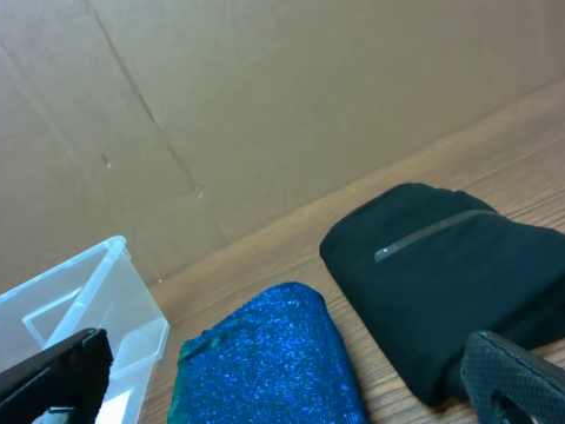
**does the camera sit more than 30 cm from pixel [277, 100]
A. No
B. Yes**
B. Yes

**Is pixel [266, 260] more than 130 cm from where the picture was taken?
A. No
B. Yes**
A. No

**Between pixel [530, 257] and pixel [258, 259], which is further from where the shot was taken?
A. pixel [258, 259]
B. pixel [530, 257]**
A. pixel [258, 259]

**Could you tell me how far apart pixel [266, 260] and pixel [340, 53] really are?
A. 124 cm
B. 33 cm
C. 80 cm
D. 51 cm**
B. 33 cm

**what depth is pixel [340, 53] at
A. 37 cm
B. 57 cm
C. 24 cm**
B. 57 cm

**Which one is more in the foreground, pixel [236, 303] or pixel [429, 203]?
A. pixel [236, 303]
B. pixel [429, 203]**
B. pixel [429, 203]

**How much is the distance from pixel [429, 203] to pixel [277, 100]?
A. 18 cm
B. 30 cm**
B. 30 cm

